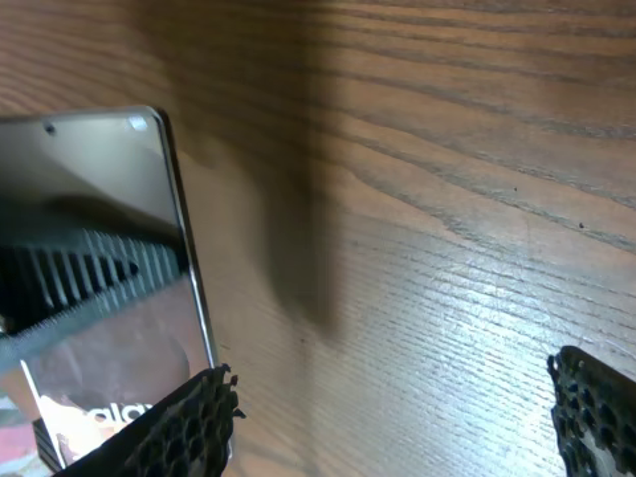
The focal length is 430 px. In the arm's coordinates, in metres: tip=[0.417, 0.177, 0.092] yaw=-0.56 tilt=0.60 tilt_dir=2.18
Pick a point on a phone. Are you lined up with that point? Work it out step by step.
Phone: at (85, 257)
Where the gripper would land if lowered vertically: (505, 277)
Offset right in the image ≈ -0.118 m
Offset up in the image ≈ 0.015 m
Image right, in the arm's axes = (cos(yaw), sin(yaw)) = (cos(-0.56), sin(-0.56)) = (0.847, -0.531)
Image up, in the arm's axes = (-sin(yaw), cos(yaw)) = (0.531, 0.847)
Move = offset right * image right + offset up * image up = -0.118 * (0.847, -0.531) + 0.015 * (0.531, 0.847) = (-0.092, 0.075) m
Target = tip + move = (0.417, 0.177) + (-0.092, 0.075) = (0.325, 0.252) m
Distance to move = sqrt((-0.092)^2 + 0.075^2) = 0.119 m
Lined up (within 0.02 m)? 0.119 >= 0.02, so no
